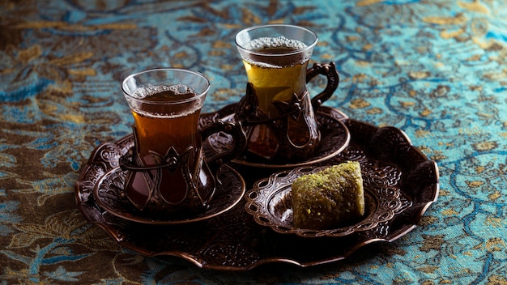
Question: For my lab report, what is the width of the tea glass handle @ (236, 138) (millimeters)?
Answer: 31 millimeters

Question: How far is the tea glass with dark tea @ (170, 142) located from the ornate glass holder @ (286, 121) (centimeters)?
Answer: 11.4 centimeters

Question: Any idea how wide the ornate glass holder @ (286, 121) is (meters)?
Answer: 0.074 meters

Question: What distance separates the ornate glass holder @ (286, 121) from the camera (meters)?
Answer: 0.802 meters

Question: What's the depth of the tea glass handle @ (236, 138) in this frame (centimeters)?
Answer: 74.7 centimeters

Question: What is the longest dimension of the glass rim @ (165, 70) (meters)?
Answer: 0.061 meters

